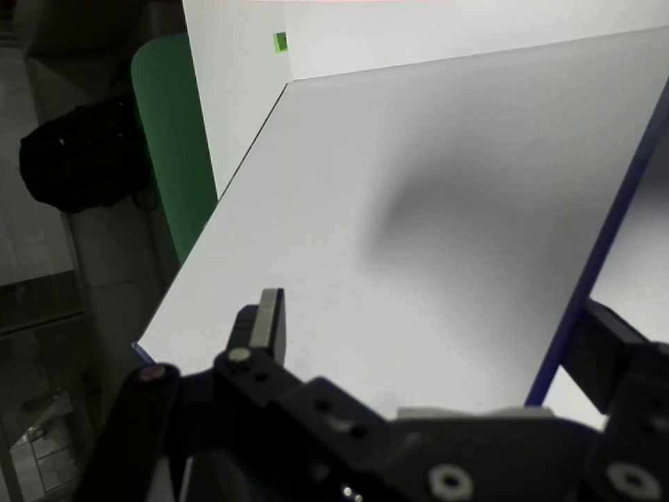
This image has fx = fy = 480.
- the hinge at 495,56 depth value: 227 mm.
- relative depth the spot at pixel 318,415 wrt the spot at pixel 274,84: -307 mm.
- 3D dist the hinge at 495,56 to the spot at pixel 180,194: 474 mm.
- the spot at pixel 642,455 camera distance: 75 mm.
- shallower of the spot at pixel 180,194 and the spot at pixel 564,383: The spot at pixel 564,383.
